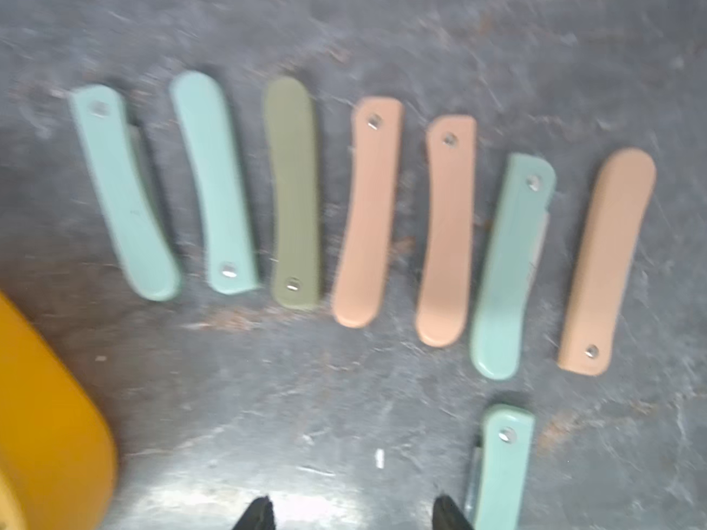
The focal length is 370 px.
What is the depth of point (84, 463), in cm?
15.1
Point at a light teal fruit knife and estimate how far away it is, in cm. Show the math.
Position in the image: (528, 188)
Endpoints: (484, 261), (535, 272)
Size in pixels = sqrt((535 - 484)^2 + (272 - 261)^2) = 52 px
Actual size ≈ 2.4 cm
Distance = focal length * actual size / size in pixels = 370 * 2.4 / 52 = 17.1 cm
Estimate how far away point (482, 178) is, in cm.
17.8
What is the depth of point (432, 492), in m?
0.179
